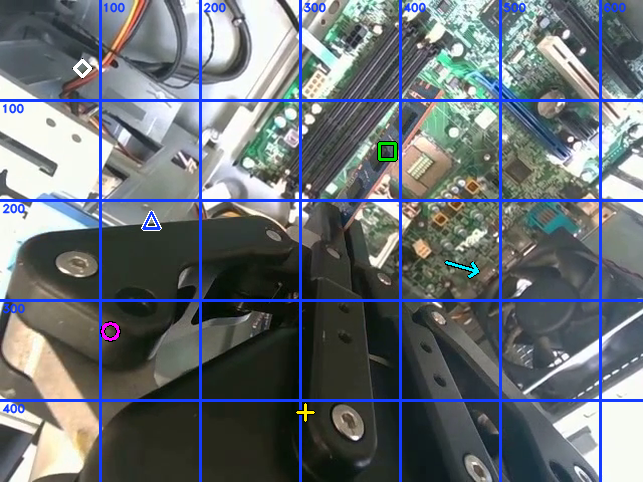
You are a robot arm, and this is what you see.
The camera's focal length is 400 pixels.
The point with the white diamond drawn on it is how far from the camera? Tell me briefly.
Approximately 23.6 cm.
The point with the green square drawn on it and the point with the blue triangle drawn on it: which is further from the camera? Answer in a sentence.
The farther one is the point with the blue triangle drawn on it.
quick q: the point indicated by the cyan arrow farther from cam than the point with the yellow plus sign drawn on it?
yes
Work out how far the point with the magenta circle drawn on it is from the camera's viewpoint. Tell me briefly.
6.3 cm.
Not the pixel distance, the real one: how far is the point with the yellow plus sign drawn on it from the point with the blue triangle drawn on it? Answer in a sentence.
I'd say 16.2 cm.
